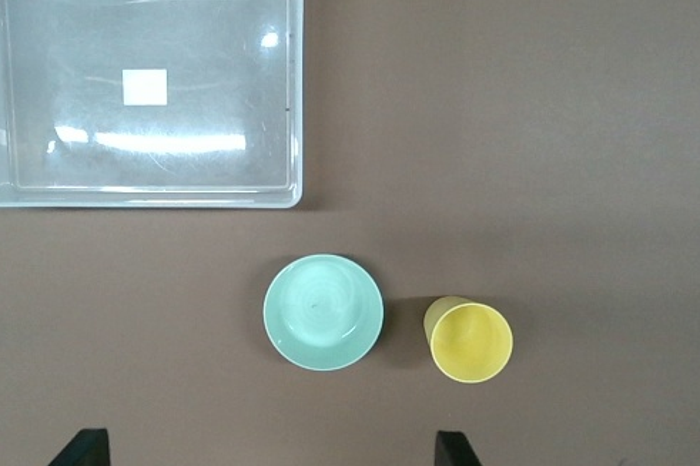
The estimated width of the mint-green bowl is 122 mm.
